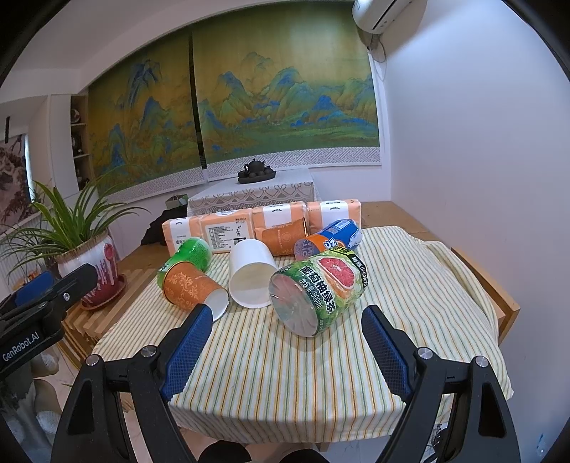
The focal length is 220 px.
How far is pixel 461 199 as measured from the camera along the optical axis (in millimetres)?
822

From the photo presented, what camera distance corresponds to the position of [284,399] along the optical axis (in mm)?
177

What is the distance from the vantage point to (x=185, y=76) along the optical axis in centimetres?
133.5

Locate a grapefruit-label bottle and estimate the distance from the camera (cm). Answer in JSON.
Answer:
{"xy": [319, 290], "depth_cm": 21.4}

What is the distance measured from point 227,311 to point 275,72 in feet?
5.984

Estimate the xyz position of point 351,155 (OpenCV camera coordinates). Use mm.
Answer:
(531, -751, 1638)

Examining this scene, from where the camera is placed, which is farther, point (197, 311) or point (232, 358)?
point (232, 358)

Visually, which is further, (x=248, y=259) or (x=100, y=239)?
(x=100, y=239)

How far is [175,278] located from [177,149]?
71.73 inches

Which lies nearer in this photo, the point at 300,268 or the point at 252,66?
the point at 300,268

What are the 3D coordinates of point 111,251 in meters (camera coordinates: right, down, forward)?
(-0.384, 0.011, 0.372)

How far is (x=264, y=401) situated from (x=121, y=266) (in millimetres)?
1580

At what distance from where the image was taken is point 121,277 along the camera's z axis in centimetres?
44.5

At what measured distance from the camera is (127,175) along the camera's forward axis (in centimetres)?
173.9

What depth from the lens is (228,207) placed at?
1.163 metres

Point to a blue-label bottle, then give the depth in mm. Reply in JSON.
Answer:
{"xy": [330, 238], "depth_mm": 358}

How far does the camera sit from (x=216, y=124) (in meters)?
1.567

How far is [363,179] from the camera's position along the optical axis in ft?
5.632

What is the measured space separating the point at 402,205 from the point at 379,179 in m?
0.316
